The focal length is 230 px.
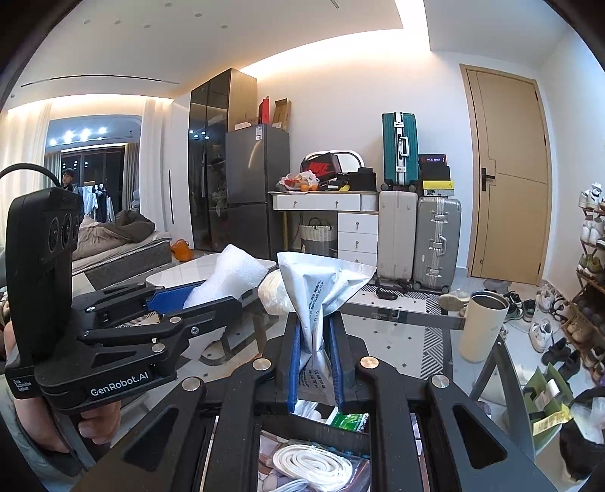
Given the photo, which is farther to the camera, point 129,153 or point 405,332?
point 129,153

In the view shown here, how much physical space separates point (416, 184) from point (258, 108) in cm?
189.8

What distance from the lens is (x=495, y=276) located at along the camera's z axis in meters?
1.77

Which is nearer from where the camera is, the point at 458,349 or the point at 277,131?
the point at 458,349

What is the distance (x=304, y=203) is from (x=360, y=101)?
1214mm

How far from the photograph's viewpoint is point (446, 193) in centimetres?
150.1

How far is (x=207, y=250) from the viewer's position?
2755 millimetres

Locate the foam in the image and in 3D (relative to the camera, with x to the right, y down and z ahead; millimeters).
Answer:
(231, 273), at (-58, 8, 156)

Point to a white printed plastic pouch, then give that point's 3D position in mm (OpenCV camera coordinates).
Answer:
(321, 291), at (4, 14, 106)

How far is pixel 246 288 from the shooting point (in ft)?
0.53

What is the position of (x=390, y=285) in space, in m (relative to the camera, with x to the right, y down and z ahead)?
(0.608, 0.188, 1.780)

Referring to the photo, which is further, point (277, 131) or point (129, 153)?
point (129, 153)

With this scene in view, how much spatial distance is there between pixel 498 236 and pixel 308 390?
7.717ft

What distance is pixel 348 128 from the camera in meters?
2.02

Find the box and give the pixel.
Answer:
(314, 420)

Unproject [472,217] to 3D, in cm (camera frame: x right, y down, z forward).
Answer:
(146.5, -41.3, 174.8)

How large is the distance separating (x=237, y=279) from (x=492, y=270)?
2.42 meters

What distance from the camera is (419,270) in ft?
5.44

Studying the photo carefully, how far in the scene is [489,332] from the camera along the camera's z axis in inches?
12.09

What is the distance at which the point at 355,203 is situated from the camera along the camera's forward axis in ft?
5.81
